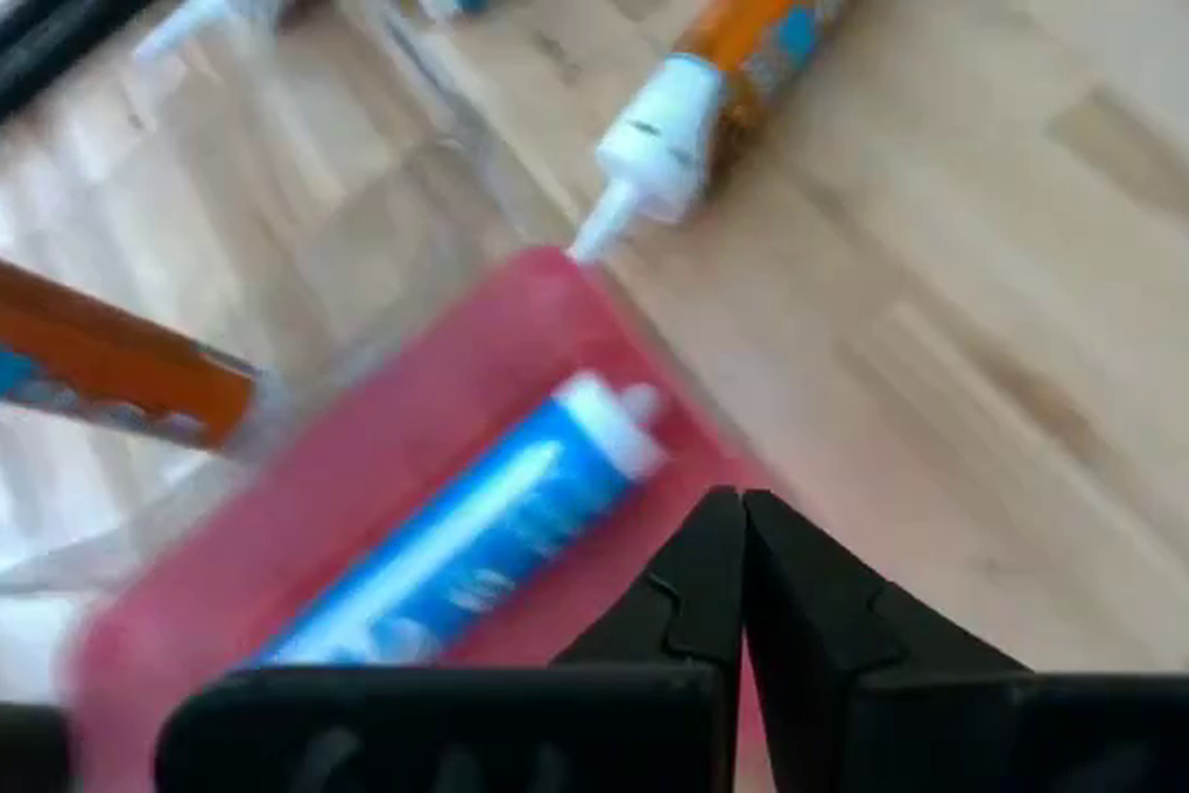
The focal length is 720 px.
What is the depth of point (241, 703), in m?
0.03
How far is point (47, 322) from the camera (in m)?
0.26
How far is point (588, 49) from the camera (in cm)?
39.9
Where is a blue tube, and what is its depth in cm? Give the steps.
Position in the image: (566, 463)
Edge pixels: (430, 502), (510, 593)
Span in pixels = √((510 − 430)² + (593 − 502)²) = 121 px
Actual span ≈ 4.8 cm
Distance = focal length × actual span / span in pixels = 720 × 4.8 / 121 = 28.6 cm
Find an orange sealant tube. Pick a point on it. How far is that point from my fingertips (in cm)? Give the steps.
Where the fingertips would meet: pixel (753, 528), depth ≈ 11.0 cm
Orange sealant tube: pixel (82, 362), depth ≈ 27.0 cm
Forward = object depth − fingertip depth = 27.0 − 11.0 = 16.0 cm
Right of the fingertips ≈ -24.2 cm
Down from the fingertips ≈ -3.5 cm
Distance = √(forward² + right² + down²) = √(16.0² + (-24.2)² + (-3.5)²) = 29.2 cm
